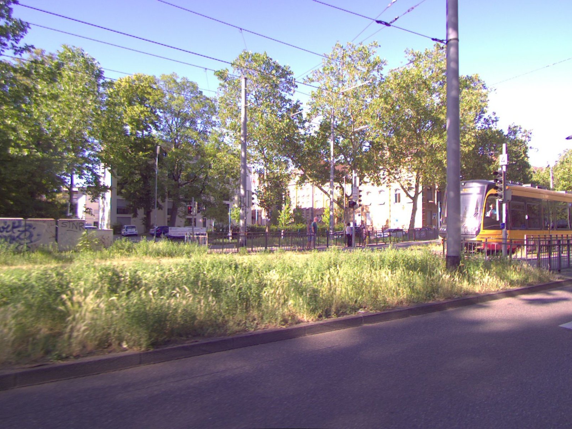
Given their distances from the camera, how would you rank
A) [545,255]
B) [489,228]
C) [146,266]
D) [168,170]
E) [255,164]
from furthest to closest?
[168,170] > [255,164] > [489,228] > [545,255] > [146,266]

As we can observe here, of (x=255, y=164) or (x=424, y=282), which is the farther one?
(x=255, y=164)

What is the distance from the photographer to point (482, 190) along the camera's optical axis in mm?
15616

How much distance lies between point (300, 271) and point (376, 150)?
41.4m

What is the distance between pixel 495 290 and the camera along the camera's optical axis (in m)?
7.08

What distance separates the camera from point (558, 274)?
914 cm

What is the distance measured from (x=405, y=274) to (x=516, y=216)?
13.9 metres

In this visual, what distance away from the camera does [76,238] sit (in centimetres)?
1253

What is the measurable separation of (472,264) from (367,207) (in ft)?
211

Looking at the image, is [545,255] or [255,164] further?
[255,164]

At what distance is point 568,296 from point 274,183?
2442 cm

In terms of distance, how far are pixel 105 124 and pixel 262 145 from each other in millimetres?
12750

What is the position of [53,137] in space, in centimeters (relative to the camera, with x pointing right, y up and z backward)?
(-1296, 414, -1992)

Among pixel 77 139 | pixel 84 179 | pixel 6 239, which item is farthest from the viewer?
pixel 84 179

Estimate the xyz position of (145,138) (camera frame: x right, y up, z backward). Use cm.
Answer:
(-2145, 1120, -5428)

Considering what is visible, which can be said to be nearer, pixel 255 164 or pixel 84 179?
pixel 84 179

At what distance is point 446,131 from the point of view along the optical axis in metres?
8.89

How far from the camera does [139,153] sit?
52694mm

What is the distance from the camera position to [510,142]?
1746 inches

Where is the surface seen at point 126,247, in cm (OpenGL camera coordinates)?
(-580, -114, -1295)

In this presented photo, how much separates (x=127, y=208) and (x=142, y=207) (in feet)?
7.69

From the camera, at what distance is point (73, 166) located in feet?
65.9

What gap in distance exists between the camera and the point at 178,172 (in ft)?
165
